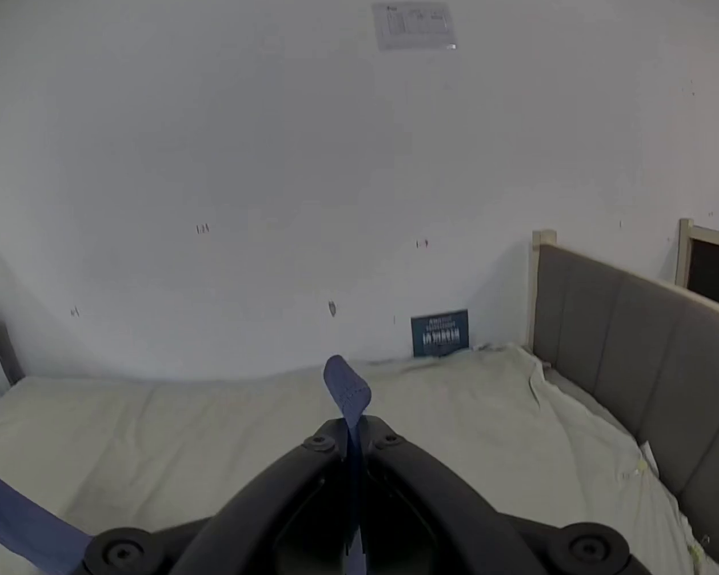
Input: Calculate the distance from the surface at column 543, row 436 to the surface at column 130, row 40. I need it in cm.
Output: They're about 153.5 cm apart.
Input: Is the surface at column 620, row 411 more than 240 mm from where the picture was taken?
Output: Yes
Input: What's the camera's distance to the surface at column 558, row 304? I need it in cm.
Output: Depth: 72.2 cm.
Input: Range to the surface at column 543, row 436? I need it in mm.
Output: I'd estimate 523 mm.
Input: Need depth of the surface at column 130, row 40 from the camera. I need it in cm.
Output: It's about 65.7 cm away.
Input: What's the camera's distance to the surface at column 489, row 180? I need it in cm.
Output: 85.6 cm from the camera.
